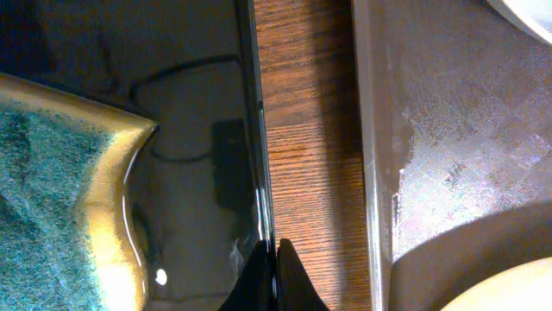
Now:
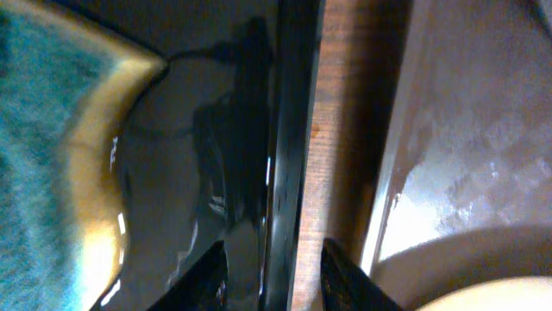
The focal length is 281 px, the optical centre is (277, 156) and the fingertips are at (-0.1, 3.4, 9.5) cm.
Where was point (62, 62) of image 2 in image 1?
[68, 145]
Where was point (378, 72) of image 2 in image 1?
[348, 86]
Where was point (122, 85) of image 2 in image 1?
[121, 150]
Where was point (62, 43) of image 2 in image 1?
[67, 129]
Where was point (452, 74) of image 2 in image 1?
[418, 74]
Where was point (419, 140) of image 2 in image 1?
[402, 140]
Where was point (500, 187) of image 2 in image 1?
[499, 168]
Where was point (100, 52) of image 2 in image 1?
[98, 130]
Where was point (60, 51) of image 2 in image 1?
[67, 136]
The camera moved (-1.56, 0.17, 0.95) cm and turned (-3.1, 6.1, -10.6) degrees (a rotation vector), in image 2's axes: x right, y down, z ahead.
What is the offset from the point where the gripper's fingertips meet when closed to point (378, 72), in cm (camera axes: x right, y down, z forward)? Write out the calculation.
In image 1: (348, 86)
Lens distortion: small
Without the rotation = (348, 86) rotated by (3.1, -6.1, 10.6) degrees = (331, 83)
Parallax in x = 331 - 378 = -47 px
Pixels from centre = 331 - 277 = 54 px
Depth = (focal length * move right - pixels from centre * move ahead) / parallax = (281 * (-1.56) - 54 * 0.95) / (-47) = (-438.36 - 51.3) / (-47) = -489.66 / (-47) = 10.4 cm
Right of the camera = (x - centre x) * depth / focal length = (378 - 277) * 10.4 / 281 = 3.7 cm
Down from the camera = (y - centre y) * depth / focal length = (72 - 156) * 10.4 / 281 = -3.1 cm
From the fingertips = (right, down, depth) - fingertips = (3.7, -3.1, 10.4) - (-0.1, 3.4, 9.5) = (3.8, -6.5, 0.9) cm
Would the fingertips close on that exact spot? no
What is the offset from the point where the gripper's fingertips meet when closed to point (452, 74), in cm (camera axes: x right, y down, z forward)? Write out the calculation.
In image 1: (418, 74)
Lens distortion: small
Without the rotation = (418, 74) rotated by (3.1, -6.1, 10.6) degrees = (398, 86)
Parallax in x = 398 - 452 = -54 px
Pixels from centre = 398 - 277 = 121 px
Depth = (focal length * move right - pixels from centre * move ahead) / parallax = (281 * (-1.56) - 121 * 0.95) / (-54) = (-438.36 - 114.95) / (-54) = -553.31 / (-54) = 10.2 cm
Right of the camera = (x - centre x) * depth / focal length = (452 - 277) * 10.2 / 281 = 6.4 cm
Down from the camera = (y - centre y) * depth / focal length = (74 - 156) * 10.2 / 281 = -3.0 cm
From the fingertips = (right, down, depth) - fingertips = (6.4, -3.0, 10.2) - (-0.1, 3.4, 9.5) = (6.5, -6.4, 0.7) cm
Would the fingertips close on that exact spot? no
